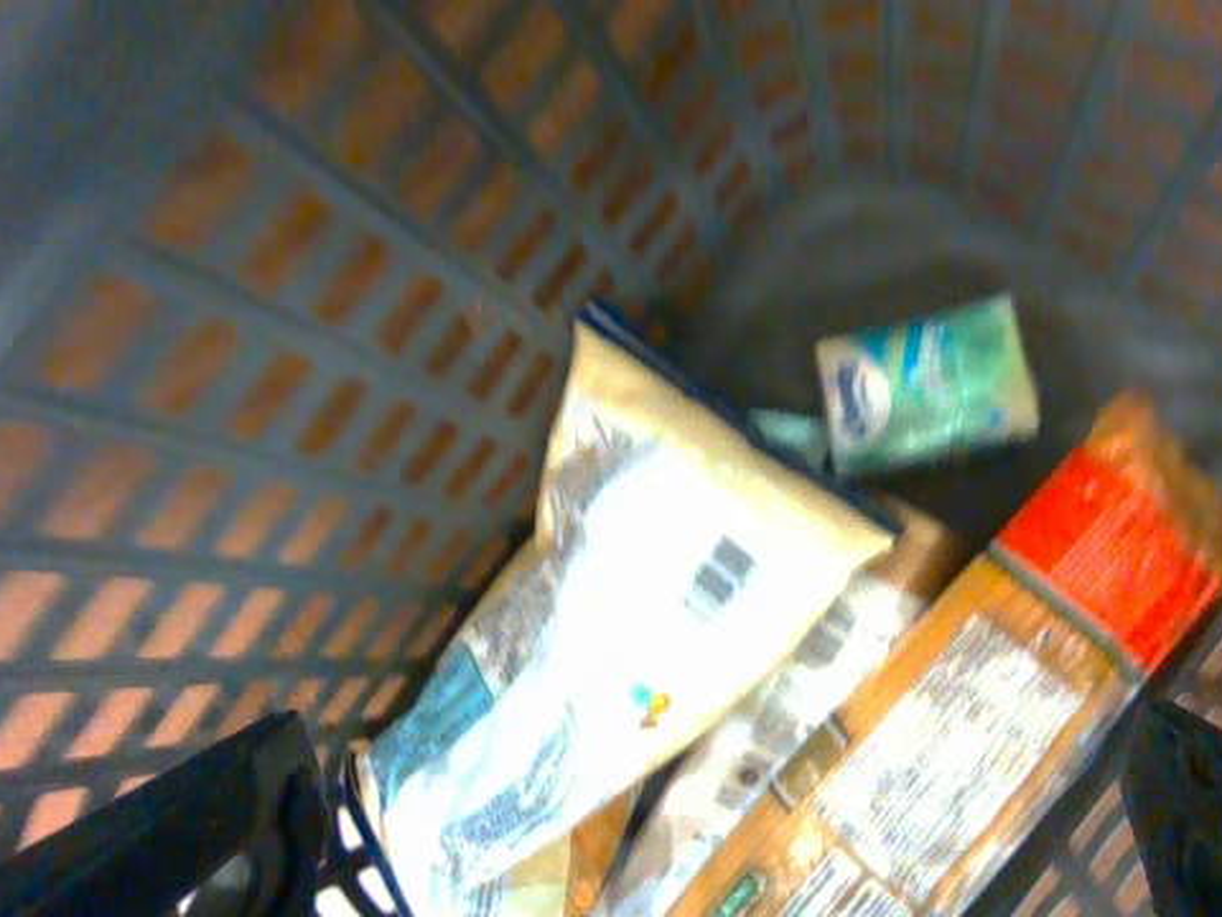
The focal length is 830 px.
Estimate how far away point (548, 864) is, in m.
0.28
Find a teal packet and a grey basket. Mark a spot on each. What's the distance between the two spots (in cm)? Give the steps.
Teal packet: at (925, 380), depth: about 30.4 cm
Grey basket: at (281, 207), depth: about 17.8 cm
Difference in the image plane: about 17.2 cm
Depth difference = 30.4 - 17.8 = 12.6 cm
Total distance = sqrt(difference in the image plane^2 + depth difference^2) = sqrt(17.2^2 + 12.6^2) = 21.3 cm
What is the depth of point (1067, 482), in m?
0.26
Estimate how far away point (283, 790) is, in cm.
9.0
